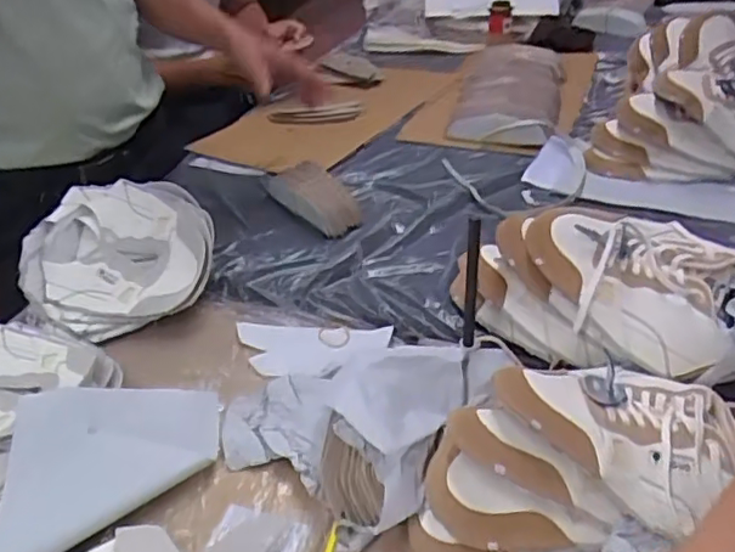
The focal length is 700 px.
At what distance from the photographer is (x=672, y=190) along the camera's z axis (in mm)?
1032

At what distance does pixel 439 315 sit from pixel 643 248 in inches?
8.99

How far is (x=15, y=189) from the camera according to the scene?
95.1 centimetres

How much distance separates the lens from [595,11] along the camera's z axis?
5.648ft

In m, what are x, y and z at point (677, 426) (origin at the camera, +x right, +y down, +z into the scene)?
(0.240, 0.117, 0.560)

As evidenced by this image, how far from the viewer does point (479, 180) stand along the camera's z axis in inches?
41.18

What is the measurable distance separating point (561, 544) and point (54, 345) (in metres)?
0.603

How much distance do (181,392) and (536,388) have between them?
378 millimetres

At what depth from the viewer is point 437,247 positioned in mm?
931

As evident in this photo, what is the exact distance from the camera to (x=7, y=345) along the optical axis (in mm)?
818

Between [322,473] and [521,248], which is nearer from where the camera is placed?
[322,473]

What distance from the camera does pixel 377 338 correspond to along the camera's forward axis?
0.812m

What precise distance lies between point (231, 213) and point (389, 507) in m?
0.563

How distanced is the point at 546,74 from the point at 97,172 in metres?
0.869

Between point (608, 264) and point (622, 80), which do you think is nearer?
point (608, 264)

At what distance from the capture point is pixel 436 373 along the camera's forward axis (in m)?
0.667

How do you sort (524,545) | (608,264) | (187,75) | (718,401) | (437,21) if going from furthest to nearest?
(437,21)
(187,75)
(608,264)
(718,401)
(524,545)

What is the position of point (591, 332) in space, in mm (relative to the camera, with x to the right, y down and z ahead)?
(211, 54, 677)

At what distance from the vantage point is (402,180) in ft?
3.558

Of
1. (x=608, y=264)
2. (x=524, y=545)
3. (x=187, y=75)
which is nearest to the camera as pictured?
(x=524, y=545)

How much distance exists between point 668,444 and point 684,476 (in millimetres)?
25

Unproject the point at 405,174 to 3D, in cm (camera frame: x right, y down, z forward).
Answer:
(5.9, -16.0, 110.3)
